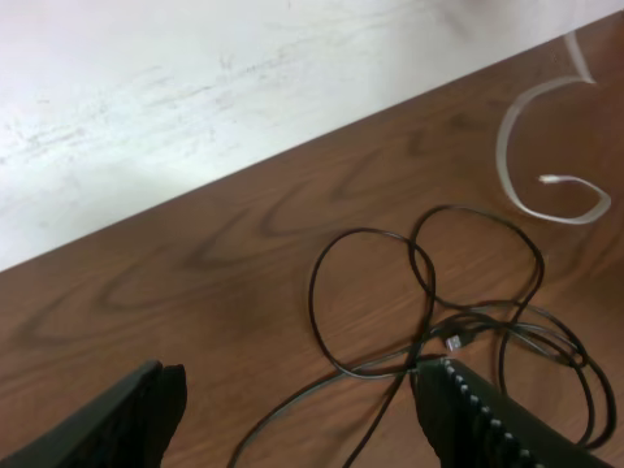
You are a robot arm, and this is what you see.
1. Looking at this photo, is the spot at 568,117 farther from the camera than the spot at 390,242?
Yes
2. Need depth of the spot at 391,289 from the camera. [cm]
47.6 cm
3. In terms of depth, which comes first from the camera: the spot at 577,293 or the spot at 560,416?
The spot at 560,416
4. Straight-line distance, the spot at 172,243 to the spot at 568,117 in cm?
59.3 cm
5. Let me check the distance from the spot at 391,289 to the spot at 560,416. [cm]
19.8 cm
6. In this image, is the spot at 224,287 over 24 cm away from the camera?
Yes
